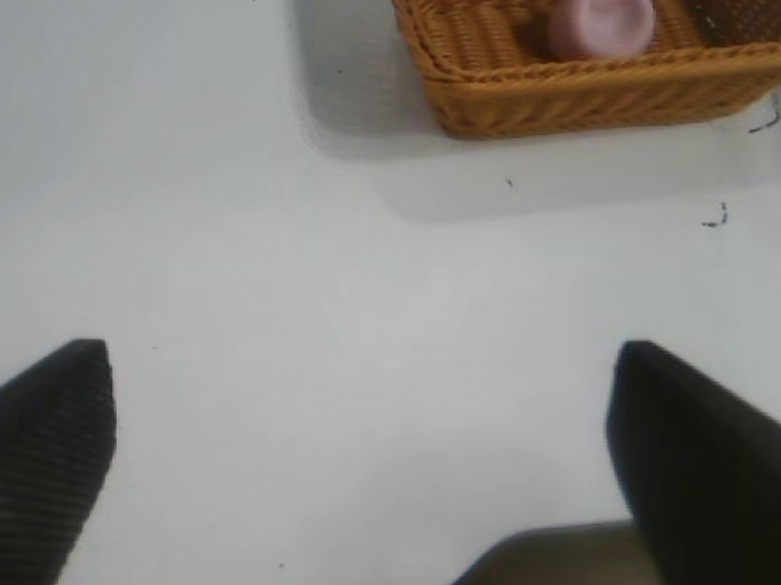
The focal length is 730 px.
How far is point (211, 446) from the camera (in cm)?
33.1
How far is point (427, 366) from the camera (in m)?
0.355
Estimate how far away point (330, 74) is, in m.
0.473
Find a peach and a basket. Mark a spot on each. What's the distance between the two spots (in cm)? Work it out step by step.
Peach: at (601, 19), depth ≈ 44.7 cm
Basket: at (474, 74), depth ≈ 36.6 cm
Difference across the image ≈ 10.1 cm
Depth difference = 44.7 − 36.6 = 8.1 cm
Straight-line distance = √(difference across the image² + depth difference²) = √(10.1² + 8.1²) = 12.9 cm
